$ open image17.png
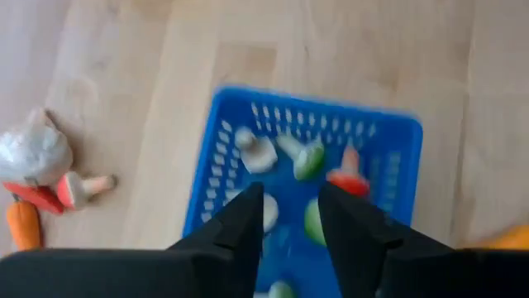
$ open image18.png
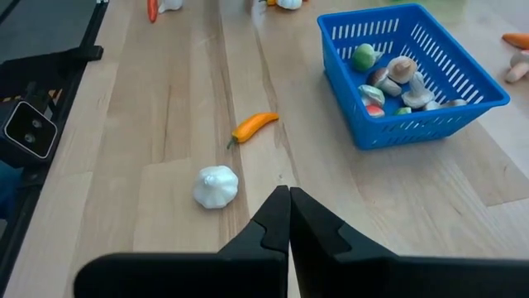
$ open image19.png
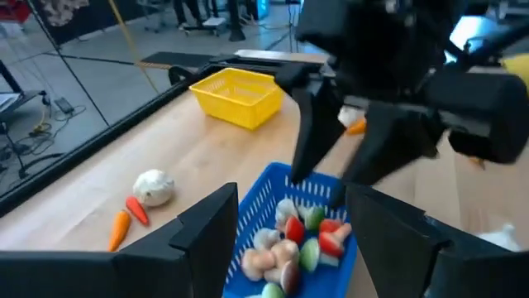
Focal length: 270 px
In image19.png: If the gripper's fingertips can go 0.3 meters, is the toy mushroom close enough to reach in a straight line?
Yes.
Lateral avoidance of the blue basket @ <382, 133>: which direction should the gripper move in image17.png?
left
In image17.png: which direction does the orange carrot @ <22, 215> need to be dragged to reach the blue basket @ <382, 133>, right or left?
right
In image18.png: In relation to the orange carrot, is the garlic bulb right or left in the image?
left
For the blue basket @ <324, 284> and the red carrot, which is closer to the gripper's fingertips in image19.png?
blue basket
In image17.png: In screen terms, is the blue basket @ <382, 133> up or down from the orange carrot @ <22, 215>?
up
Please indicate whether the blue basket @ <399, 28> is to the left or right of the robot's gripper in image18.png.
right
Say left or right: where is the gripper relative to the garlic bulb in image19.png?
right
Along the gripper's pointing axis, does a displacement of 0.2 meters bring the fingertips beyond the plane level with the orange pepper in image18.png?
Yes.
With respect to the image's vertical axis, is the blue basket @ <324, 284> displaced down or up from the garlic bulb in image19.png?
down
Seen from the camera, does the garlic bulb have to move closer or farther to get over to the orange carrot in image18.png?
farther
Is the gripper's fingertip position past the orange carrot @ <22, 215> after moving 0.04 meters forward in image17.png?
No.
